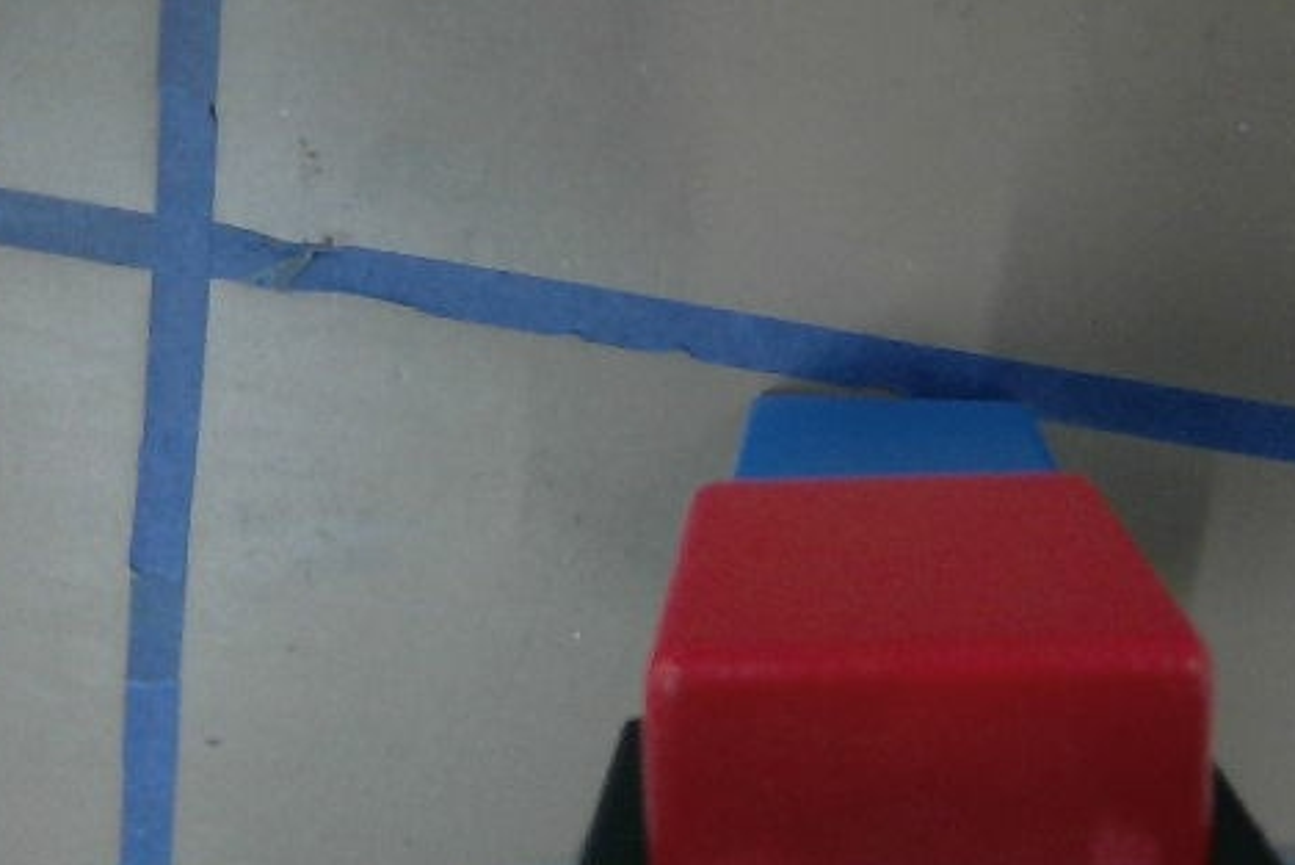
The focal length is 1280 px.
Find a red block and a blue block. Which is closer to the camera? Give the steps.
Red block: at (926, 761), depth: about 12.1 cm
Blue block: at (796, 432), depth: about 20.1 cm
Compare the depths: 12.1 < 20.1
Answer: red block
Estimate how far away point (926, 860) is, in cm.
12.2
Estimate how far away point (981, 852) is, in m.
0.12
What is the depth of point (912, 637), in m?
0.12
